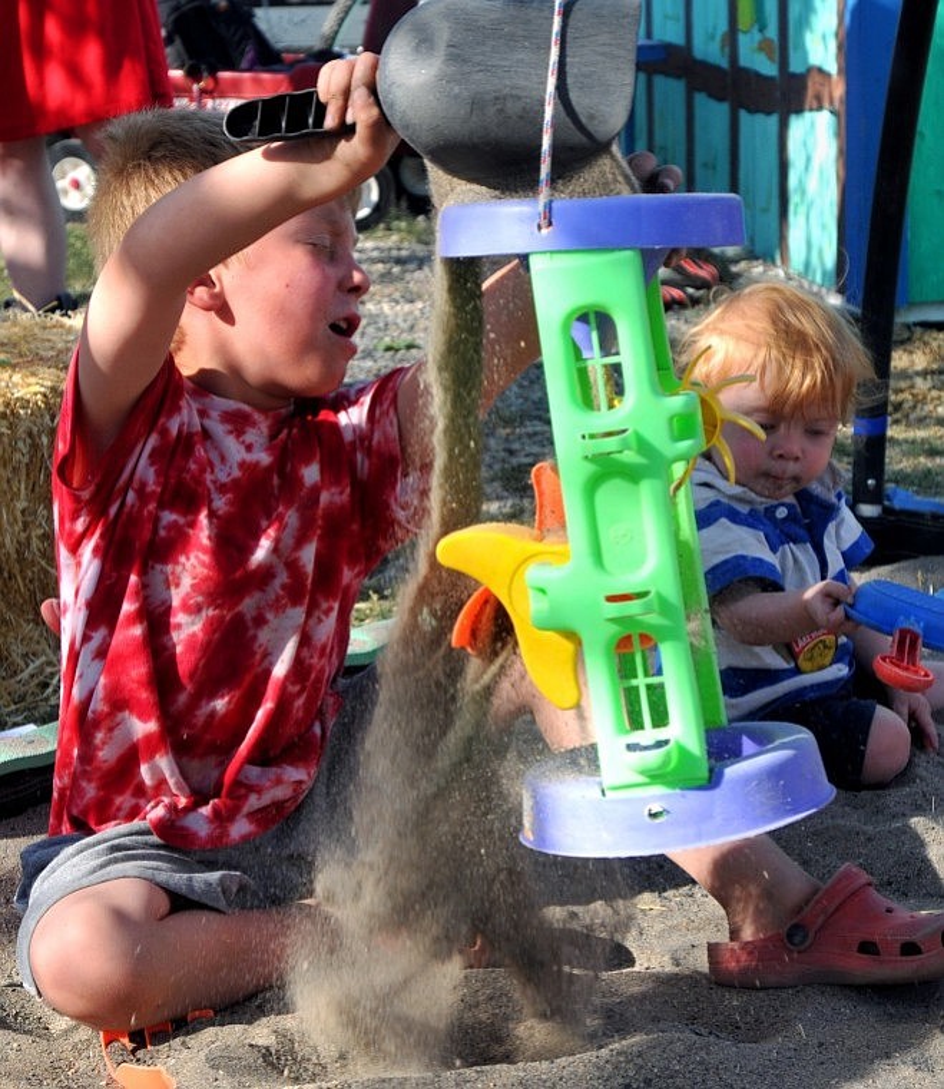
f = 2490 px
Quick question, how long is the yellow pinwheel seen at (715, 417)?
0.09 meters.
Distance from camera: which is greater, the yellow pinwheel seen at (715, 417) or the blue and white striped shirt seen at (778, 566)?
The blue and white striped shirt.
